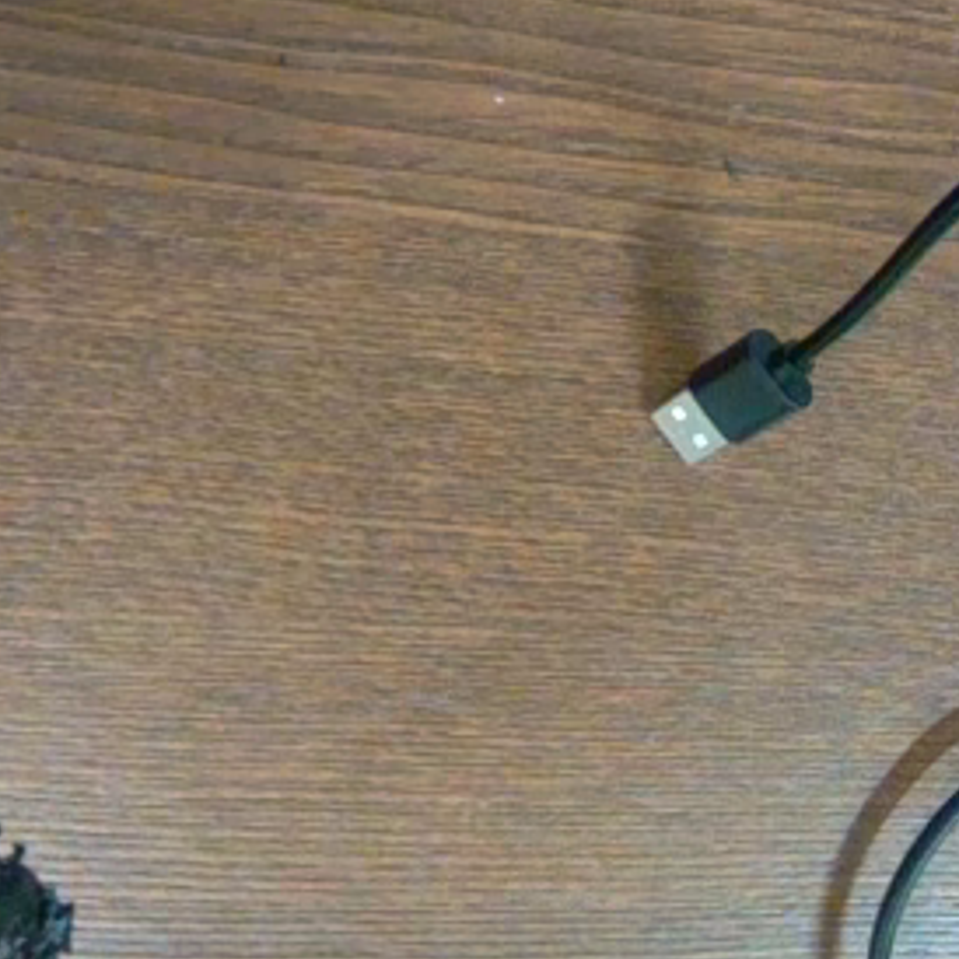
**What's the minimum gripper opening that fits around the plug?**
Approximately 1.5cm.

**Estimate the distance between the camera and the plug.**
Around 18.5cm.

